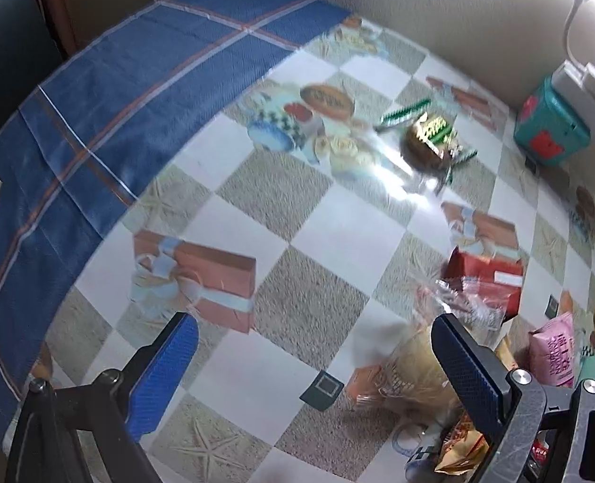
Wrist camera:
In this image, the depth of point (356, 315) is roughly 18.8 centimeters.
Measured from the camera, point (439, 312) is 15.3 centimeters away.
Of point (225, 22) and point (102, 110), the one in front from the camera's view is point (102, 110).
Measured from the camera, point (376, 157) is 22.9 centimeters away.
A straight line from point (439, 312) to point (225, 22) would be 38.0 centimeters long.
